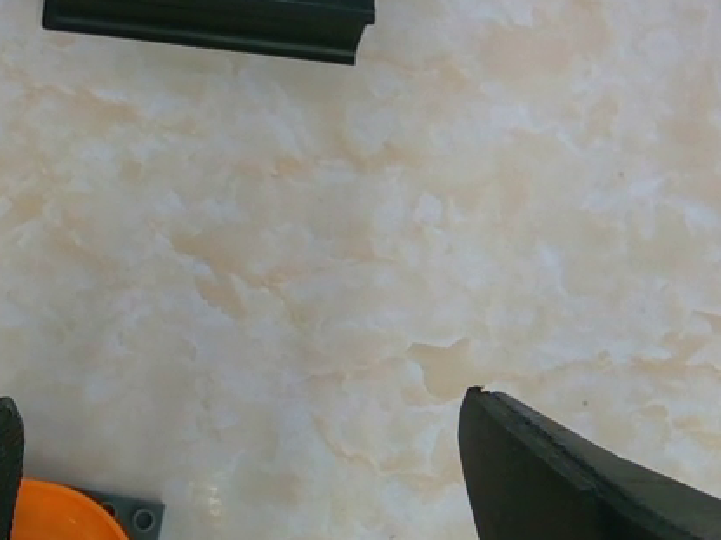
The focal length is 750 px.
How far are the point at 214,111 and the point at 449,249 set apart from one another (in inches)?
5.26

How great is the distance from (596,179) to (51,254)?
0.28 meters

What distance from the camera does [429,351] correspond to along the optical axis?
1.190 feet

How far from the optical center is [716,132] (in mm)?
440

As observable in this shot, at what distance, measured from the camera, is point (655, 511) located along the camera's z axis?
91 millimetres

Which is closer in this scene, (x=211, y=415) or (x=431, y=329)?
(x=211, y=415)

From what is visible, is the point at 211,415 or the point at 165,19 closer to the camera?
the point at 211,415

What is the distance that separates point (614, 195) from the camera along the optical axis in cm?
41.2

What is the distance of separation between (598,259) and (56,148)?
0.896 ft

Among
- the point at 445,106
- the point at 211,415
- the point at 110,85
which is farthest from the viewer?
the point at 445,106

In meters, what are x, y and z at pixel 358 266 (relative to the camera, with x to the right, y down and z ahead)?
(-0.002, -0.001, 0.365)

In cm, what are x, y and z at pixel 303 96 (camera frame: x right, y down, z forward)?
(-3.0, -8.7, 38.3)

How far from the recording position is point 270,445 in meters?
0.33

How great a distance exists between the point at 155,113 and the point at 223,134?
0.113 feet

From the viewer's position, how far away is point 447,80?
16.03 inches

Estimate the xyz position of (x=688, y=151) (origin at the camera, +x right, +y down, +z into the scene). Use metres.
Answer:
(0.172, -0.062, 0.432)

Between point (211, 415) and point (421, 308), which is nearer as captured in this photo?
point (211, 415)

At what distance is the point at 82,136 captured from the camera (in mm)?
348

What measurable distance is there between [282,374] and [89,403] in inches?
3.45

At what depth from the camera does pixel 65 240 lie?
33.2cm

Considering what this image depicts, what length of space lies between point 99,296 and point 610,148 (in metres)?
0.27

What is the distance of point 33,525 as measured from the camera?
0.894 ft

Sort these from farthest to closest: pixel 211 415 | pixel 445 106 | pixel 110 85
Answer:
pixel 445 106, pixel 110 85, pixel 211 415
